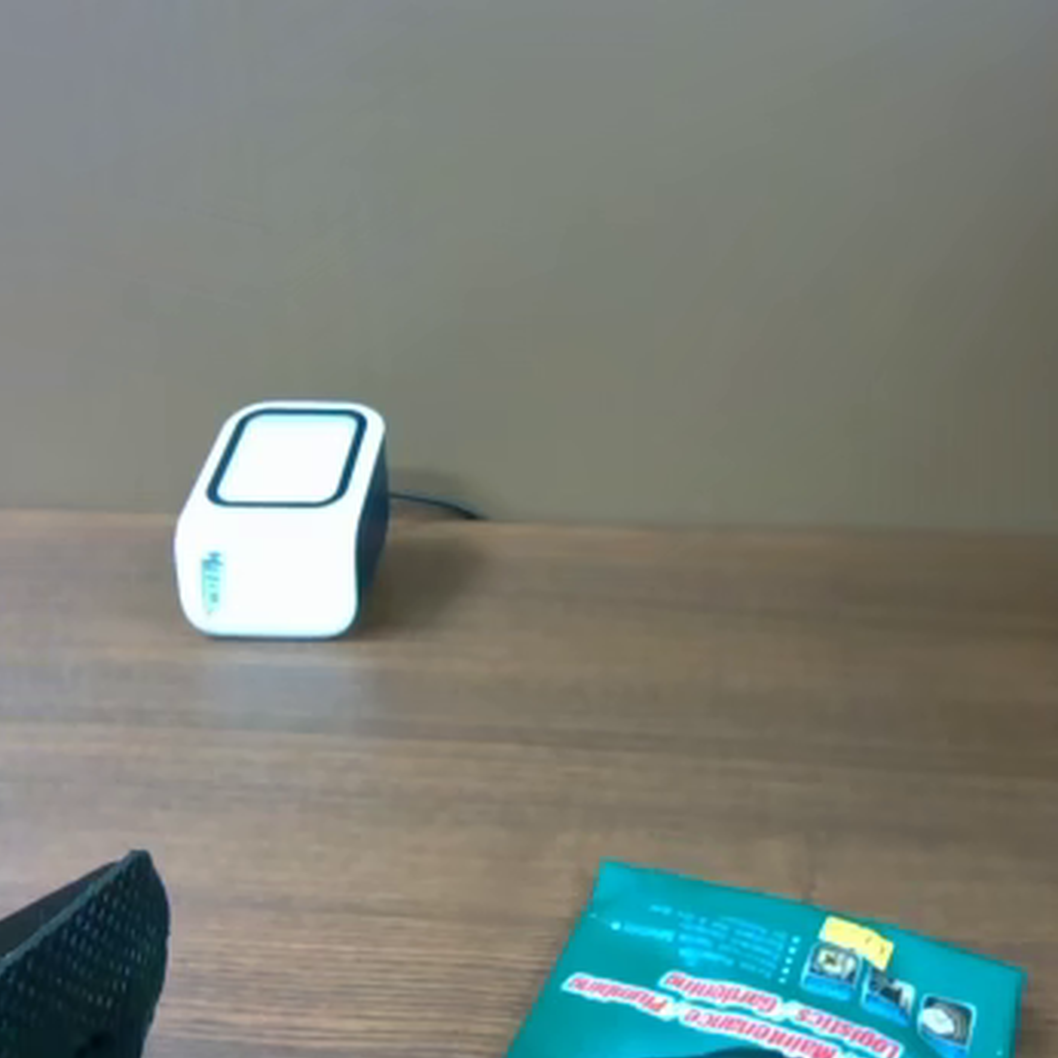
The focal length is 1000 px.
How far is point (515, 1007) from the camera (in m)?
0.305
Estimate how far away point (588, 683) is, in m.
0.474
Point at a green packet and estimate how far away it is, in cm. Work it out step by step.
Location: (726, 992)
Endpoints: (548, 981), (1022, 981)
Apparent size = 1022 − 548 = 474 px
Physical size ≈ 14.1 cm
Distance = focal length × physical size / apparent size = 1000 × 14.1 / 474 = 29.7 cm
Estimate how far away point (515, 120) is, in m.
0.551
